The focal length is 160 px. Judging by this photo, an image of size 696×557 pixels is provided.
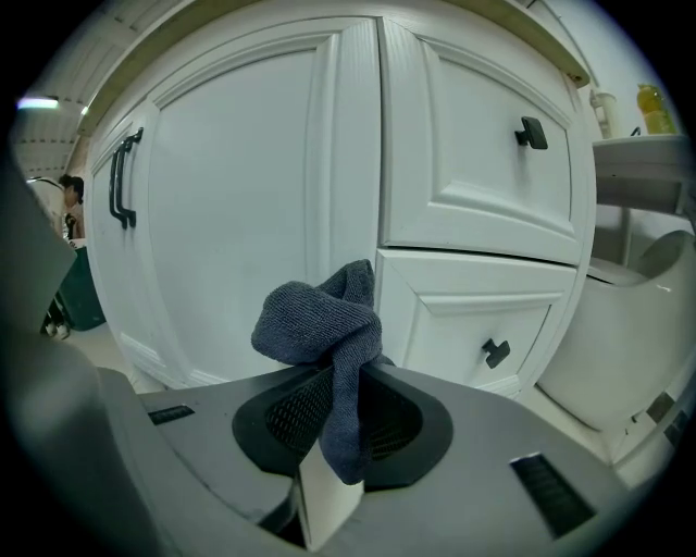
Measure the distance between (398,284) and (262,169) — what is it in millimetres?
130

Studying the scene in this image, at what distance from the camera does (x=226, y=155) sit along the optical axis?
0.305ft

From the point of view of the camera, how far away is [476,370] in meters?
0.152

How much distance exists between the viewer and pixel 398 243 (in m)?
0.107

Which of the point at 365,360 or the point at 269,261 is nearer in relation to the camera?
the point at 365,360

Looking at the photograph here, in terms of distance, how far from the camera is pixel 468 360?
5.70 inches

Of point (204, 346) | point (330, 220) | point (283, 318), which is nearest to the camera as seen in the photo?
point (283, 318)

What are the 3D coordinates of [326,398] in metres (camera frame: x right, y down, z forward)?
(-0.012, 0.072, 0.084)

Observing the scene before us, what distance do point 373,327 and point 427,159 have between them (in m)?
0.118

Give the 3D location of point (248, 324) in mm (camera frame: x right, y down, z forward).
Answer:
(-91, 44, 136)

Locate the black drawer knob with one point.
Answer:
(496, 353)

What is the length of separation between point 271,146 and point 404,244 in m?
0.118

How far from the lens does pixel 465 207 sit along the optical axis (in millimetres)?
97

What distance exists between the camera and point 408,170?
0.305ft

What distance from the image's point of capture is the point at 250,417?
1.67 inches

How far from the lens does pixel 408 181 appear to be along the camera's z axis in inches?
3.75

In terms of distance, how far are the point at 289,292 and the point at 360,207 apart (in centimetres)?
6.9

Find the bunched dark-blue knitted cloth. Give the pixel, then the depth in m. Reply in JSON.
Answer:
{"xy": [321, 316], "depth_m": 0.087}

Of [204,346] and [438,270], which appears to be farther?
[204,346]
